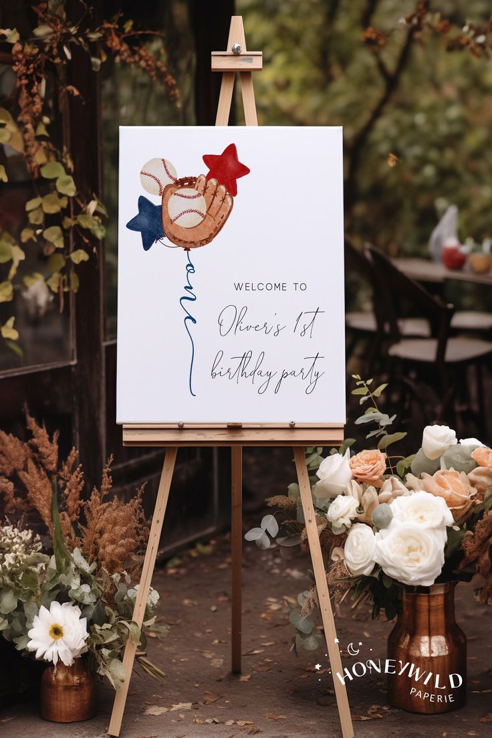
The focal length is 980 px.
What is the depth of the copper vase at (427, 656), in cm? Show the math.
Endpoints: (433, 585), (433, 715)
Physical span ≈ 34.7 cm
Span in pixels = 715 - 585 = 130 px
Distance = focal length · physical span / span in pixels = 980 · 34.7 / 130 = 261.6 cm
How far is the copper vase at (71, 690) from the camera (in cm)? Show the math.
Endpoints: (77, 658), (77, 722)
Physical span ≈ 16.9 cm
Span in pixels = 722 - 658 = 64 px
Distance = focal length · physical span / span in pixels = 980 · 16.9 / 64 = 258.8 cm
